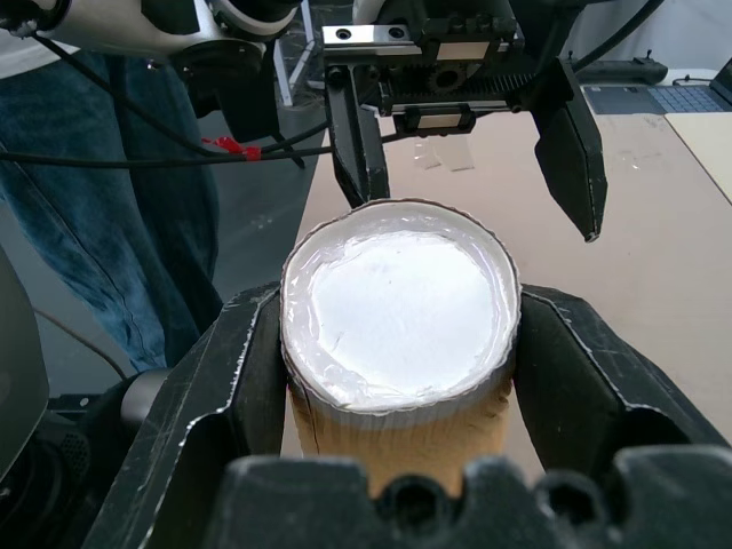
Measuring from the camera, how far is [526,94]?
0.602 feet

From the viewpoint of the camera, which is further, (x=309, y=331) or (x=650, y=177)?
(x=650, y=177)

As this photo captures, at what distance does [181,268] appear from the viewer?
90.4cm

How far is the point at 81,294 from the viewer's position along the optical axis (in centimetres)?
76.1

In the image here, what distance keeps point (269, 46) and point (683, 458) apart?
33.8 cm

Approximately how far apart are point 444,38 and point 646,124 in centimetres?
49.7

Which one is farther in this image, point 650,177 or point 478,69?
point 650,177

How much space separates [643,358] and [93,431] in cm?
43.7

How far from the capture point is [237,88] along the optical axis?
0.319 meters

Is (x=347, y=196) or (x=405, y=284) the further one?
(x=347, y=196)

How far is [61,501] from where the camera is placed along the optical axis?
1.065 ft

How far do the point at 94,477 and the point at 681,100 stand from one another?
1.152 meters

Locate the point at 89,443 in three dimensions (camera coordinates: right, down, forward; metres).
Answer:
(-0.224, 0.140, 0.368)

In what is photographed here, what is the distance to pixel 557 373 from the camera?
2.98 inches

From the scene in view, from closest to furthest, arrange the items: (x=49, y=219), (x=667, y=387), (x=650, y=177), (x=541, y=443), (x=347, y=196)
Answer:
(x=667, y=387)
(x=541, y=443)
(x=347, y=196)
(x=650, y=177)
(x=49, y=219)

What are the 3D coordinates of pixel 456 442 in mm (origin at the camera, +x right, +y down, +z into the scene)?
(19, 33, 88)

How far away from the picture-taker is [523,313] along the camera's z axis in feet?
0.306

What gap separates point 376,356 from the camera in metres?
0.087

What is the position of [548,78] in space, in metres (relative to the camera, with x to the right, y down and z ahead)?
(0.074, -0.077, 0.176)

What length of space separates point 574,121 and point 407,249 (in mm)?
103

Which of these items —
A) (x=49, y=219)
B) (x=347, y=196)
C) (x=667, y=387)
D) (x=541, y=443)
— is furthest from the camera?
(x=49, y=219)

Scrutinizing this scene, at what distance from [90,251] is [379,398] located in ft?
2.437

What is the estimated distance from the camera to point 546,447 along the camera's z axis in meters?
0.082
